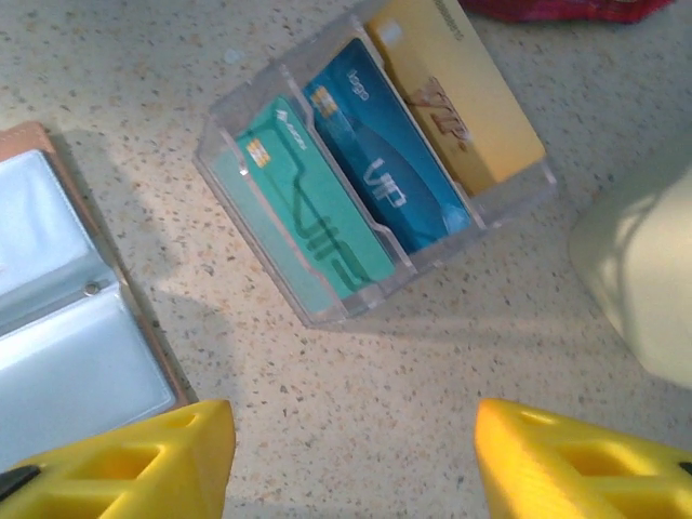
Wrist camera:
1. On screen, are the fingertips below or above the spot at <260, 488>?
In the photo, the fingertips are above the spot at <260, 488>.
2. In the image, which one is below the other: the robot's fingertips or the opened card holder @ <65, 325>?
In the image, the robot's fingertips are below the opened card holder @ <65, 325>.
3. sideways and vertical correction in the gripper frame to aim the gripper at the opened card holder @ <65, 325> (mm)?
It's 131 millimeters to the left and 38 millimeters down in the gripper's frame.
